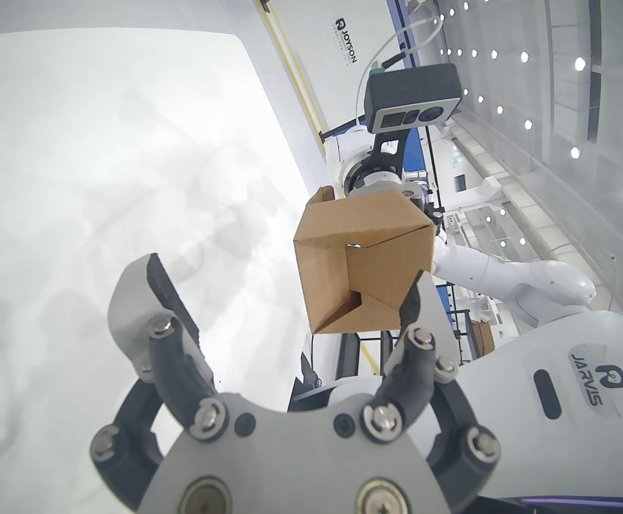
[INFO] pixel (436, 305) distance from viewpoint: 0.101 metres
[INFO] pixel (499, 42) distance from viewpoint: 3.859 metres
[INFO] pixel (138, 36) distance from viewpoint: 0.274 metres
[INFO] pixel (323, 127) distance from viewpoint: 2.767 metres
[INFO] pixel (462, 268) distance from viewpoint: 0.468 metres
[INFO] pixel (531, 78) distance from viewpoint: 3.560 metres
[INFO] distance pixel (138, 36) to pixel (531, 78): 6.112 metres
[INFO] pixel (109, 106) depth estimate: 0.236 metres
